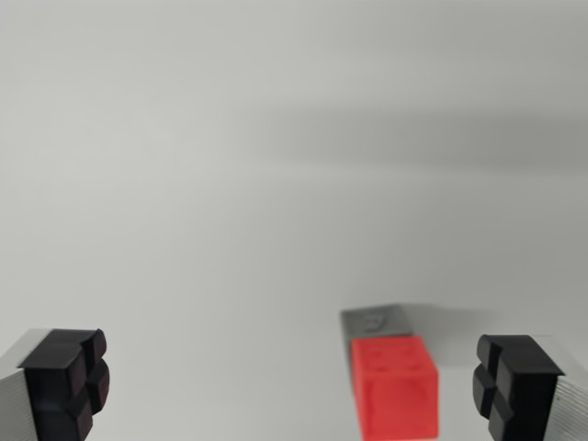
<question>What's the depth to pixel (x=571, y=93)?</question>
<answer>37.8 cm</answer>
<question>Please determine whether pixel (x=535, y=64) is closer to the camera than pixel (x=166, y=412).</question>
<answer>yes</answer>
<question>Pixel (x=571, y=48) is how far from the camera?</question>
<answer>37.0 cm</answer>
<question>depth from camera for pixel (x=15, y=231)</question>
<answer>40.7 cm</answer>
